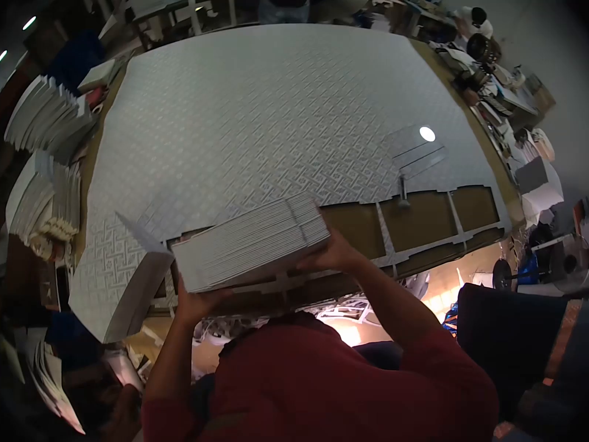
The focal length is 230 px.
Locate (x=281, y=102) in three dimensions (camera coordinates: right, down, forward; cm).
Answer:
(-3.9, -37.0, 63.9)

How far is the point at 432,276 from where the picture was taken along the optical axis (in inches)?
56.53

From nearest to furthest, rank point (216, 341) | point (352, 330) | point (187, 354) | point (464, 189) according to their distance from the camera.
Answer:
point (187, 354) < point (464, 189) < point (216, 341) < point (352, 330)

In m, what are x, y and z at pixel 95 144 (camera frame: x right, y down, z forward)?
(-0.748, -0.282, 0.562)

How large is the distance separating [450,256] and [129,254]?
79.5cm

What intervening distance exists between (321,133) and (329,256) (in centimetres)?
38.0

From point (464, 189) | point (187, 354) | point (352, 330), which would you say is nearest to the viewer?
point (187, 354)

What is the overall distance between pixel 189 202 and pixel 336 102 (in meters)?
0.545

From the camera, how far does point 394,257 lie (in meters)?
0.524

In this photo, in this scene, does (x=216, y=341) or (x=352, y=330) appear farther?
(x=352, y=330)

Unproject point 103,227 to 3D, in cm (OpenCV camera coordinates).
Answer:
(-40.0, 1.8, 34.9)

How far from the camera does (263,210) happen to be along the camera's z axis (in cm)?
38.9

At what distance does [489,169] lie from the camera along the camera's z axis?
63.1cm

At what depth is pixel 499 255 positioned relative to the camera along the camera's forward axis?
1504mm

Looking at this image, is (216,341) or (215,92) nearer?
(215,92)

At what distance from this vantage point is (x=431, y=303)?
1.380 m

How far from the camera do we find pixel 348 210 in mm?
561

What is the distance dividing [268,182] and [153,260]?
0.332 m

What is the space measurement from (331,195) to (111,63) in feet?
4.113

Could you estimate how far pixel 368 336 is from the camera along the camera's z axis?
1292 mm

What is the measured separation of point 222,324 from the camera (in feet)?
3.672

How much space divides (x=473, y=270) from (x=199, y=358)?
87.04 inches

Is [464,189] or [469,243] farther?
[464,189]
